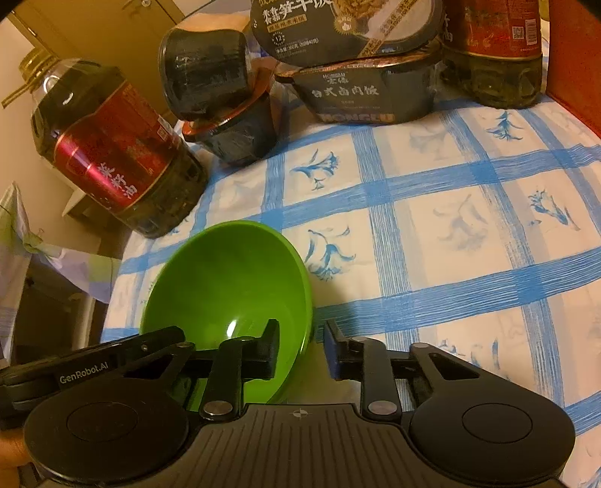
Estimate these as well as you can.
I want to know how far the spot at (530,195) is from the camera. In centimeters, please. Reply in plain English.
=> It's roughly 18.5 cm from the lens.
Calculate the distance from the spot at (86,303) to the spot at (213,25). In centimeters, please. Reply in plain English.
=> It's about 84.5 cm.
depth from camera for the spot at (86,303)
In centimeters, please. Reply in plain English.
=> Maybe 69.6 cm.
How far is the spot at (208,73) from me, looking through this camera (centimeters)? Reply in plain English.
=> Looks like 23.7 cm.
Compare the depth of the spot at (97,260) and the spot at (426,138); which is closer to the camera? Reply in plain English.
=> The closer one is the spot at (426,138).
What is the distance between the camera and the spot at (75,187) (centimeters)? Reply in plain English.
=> 120.3 cm or so.
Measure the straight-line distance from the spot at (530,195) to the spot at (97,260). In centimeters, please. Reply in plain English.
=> It comes to 91.8 cm.
